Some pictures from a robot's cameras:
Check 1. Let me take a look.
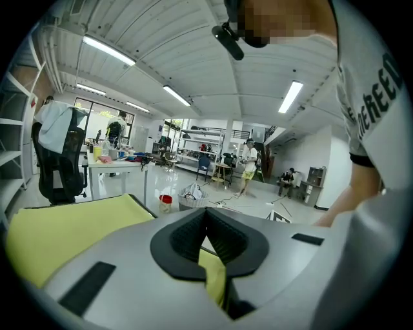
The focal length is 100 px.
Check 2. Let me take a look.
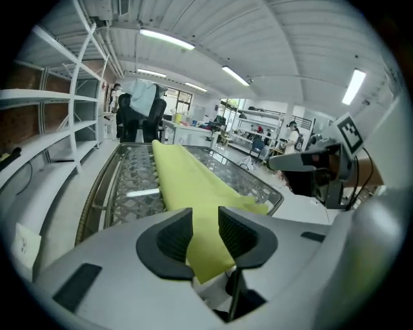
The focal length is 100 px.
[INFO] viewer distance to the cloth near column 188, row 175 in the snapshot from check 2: 0.32 m
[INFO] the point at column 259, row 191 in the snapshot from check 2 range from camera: 0.36 m
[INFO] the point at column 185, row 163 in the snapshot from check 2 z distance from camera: 0.39 m
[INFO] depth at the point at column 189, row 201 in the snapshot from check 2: 0.22 m
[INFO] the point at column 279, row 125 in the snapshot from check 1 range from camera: 3.12 m
